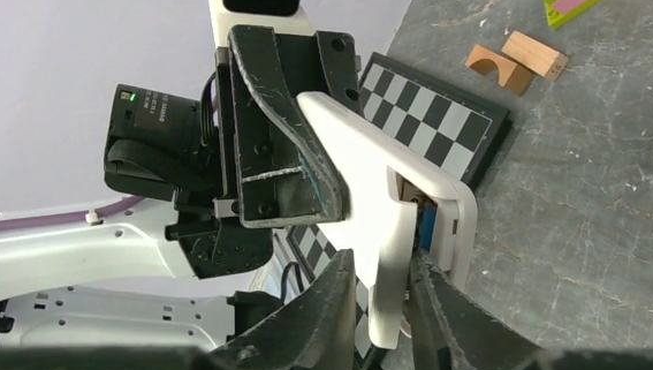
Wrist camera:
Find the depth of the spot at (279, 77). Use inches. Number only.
9.6

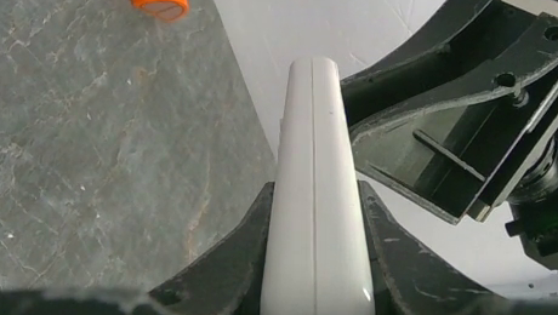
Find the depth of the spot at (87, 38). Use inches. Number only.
17.0

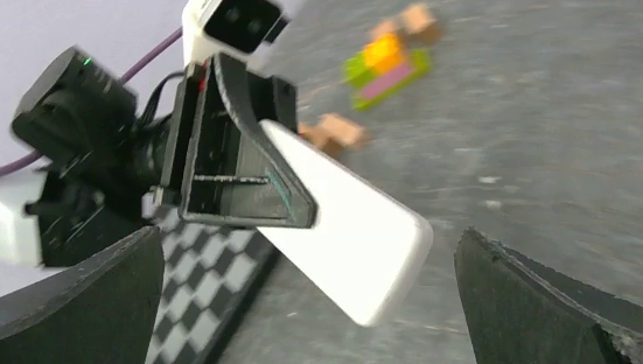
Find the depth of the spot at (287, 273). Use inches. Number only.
21.0

